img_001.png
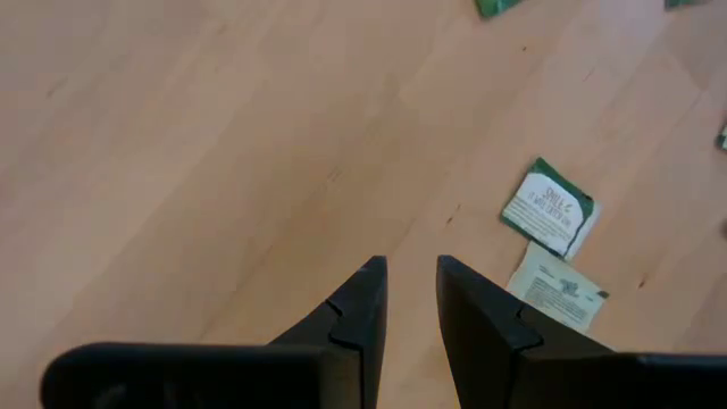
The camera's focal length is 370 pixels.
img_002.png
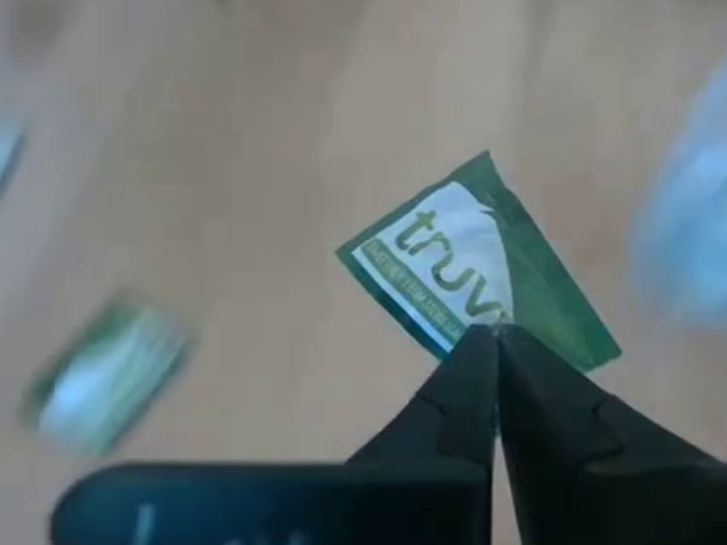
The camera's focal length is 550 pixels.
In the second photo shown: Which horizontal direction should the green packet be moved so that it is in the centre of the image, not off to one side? right
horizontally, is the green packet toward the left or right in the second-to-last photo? right
